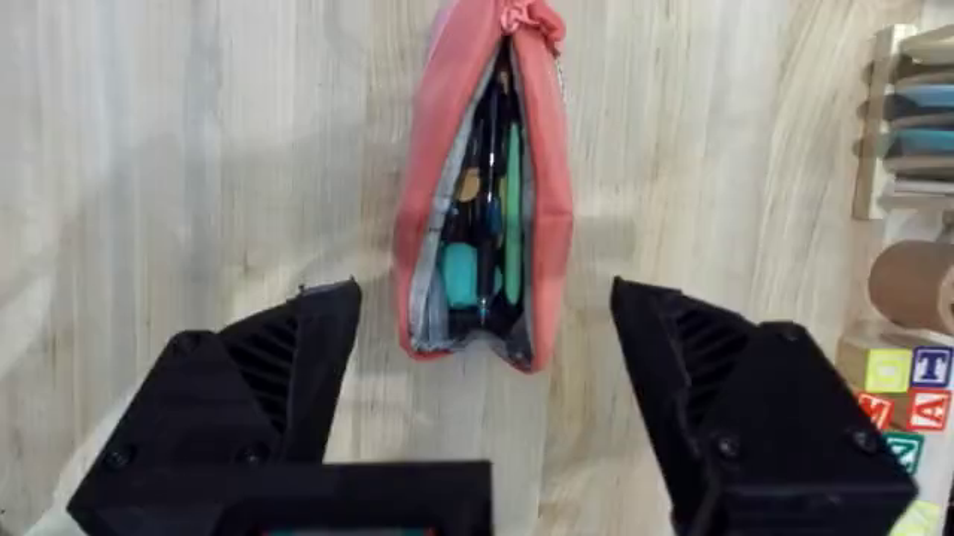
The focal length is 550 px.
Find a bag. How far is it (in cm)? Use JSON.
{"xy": [485, 210], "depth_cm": 33.0}
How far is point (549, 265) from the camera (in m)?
0.291
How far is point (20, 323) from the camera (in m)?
0.360
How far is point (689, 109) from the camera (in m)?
0.365
